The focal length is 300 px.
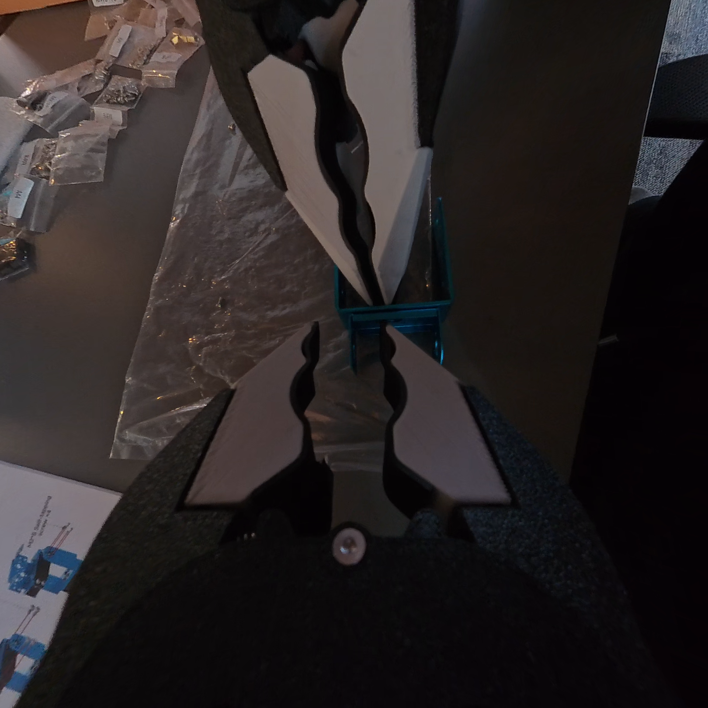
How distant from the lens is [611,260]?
0.156 m

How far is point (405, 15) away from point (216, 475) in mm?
138

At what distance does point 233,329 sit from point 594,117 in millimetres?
253

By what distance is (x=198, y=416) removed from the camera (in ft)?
0.272

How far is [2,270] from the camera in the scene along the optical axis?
0.693 ft

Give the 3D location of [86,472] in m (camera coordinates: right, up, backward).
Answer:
(-0.150, -0.066, -0.166)

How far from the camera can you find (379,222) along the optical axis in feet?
0.389

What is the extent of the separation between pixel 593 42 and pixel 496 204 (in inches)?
5.46

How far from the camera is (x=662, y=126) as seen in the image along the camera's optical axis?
276 millimetres

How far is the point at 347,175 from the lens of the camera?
0.193m

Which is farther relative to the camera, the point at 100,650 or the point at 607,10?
the point at 607,10

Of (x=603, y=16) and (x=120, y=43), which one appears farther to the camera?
(x=120, y=43)

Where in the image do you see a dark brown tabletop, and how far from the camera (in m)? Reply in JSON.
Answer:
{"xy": [96, 325], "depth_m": 0.192}

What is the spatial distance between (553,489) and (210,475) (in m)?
0.076

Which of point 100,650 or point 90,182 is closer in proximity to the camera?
point 100,650

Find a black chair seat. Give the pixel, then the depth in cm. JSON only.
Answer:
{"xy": [674, 103], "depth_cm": 27.2}

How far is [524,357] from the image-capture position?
150 millimetres

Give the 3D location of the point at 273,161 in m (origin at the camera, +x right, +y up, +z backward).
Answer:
(-0.033, 0.079, -0.122)

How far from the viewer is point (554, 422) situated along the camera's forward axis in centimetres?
14.0
